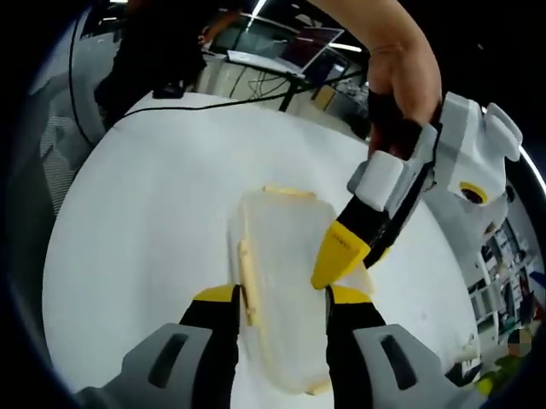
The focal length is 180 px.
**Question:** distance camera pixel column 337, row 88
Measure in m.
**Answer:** 4.243

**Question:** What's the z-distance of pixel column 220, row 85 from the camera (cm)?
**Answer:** 156.5

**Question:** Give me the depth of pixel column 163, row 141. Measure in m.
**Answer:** 0.253

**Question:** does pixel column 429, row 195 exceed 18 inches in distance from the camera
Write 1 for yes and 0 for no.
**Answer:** 1

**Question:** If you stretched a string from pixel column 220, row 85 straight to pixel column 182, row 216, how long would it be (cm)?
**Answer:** 199.1

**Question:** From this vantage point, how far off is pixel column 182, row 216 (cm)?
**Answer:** 19.0

